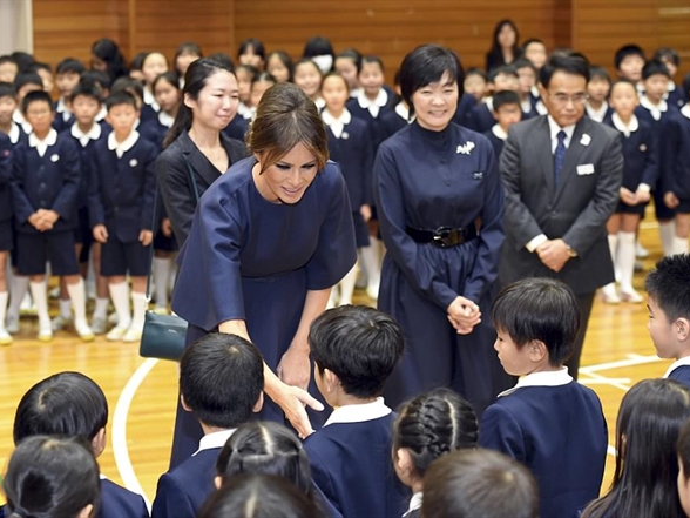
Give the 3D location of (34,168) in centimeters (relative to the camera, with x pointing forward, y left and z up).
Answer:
(783, 200, 58)

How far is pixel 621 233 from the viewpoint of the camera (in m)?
9.14

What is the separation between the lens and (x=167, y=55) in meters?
13.0

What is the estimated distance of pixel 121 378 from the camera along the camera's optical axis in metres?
7.02

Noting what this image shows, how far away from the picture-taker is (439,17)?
1440cm

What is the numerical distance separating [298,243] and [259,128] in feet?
1.45

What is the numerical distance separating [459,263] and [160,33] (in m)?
8.78

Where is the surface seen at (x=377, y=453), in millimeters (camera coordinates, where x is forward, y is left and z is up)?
(3148, -84, -505)

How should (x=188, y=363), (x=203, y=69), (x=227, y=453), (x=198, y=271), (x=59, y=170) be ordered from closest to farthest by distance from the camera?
(x=227, y=453)
(x=188, y=363)
(x=198, y=271)
(x=203, y=69)
(x=59, y=170)

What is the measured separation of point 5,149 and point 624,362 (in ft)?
13.4

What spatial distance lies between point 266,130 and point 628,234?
19.8 feet

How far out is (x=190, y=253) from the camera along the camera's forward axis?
388 centimetres

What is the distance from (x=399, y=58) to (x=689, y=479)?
39.6 feet

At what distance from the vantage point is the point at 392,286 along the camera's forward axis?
4.96 meters

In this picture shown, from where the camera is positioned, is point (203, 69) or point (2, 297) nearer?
point (203, 69)

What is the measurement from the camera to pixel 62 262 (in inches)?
311

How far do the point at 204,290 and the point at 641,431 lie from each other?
1.58m

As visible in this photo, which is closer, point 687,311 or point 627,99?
point 687,311

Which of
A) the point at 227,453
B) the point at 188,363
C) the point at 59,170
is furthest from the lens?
the point at 59,170

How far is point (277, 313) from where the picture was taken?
3955 millimetres

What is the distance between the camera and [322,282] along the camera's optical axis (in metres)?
4.00

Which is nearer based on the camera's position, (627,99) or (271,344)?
(271,344)

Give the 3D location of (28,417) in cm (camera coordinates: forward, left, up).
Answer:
(296, 77, -39)
